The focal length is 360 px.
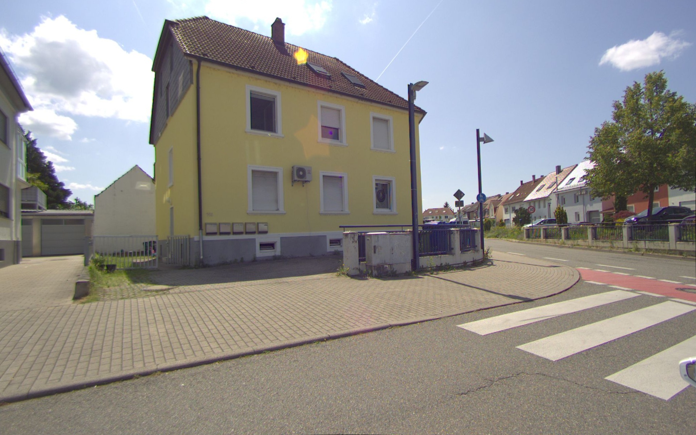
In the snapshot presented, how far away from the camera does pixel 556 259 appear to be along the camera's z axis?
45.2ft

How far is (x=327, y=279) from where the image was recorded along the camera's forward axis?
8.40 meters

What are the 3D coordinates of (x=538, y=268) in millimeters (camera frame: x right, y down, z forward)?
(5784, 1425, 11004)

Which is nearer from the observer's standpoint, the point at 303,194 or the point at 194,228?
the point at 194,228

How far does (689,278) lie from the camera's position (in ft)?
30.3

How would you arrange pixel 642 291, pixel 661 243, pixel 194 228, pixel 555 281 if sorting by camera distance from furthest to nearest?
pixel 661 243 → pixel 194 228 → pixel 555 281 → pixel 642 291

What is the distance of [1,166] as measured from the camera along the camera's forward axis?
49.4ft

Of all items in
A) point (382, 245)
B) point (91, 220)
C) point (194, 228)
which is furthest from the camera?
point (91, 220)

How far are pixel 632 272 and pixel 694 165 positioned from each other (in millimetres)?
13102

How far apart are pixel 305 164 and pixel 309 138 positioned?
144 centimetres

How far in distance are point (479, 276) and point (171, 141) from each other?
44.7 ft

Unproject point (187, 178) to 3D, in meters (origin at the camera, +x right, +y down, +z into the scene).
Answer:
(-5.89, -1.44, 12.92)

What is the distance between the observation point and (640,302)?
6.41 meters

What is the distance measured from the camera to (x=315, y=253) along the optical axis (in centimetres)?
1439

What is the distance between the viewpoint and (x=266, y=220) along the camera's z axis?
14.2m

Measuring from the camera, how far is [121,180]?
25.1m

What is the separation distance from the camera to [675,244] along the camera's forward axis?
54.2ft

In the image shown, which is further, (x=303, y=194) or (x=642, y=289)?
(x=303, y=194)

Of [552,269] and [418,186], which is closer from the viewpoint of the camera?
[552,269]

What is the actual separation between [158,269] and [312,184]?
22.4 feet

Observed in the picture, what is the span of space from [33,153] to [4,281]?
227 ft

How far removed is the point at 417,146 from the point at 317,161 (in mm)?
6482

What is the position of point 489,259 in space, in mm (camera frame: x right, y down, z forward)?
(5250, 1432, 13442)
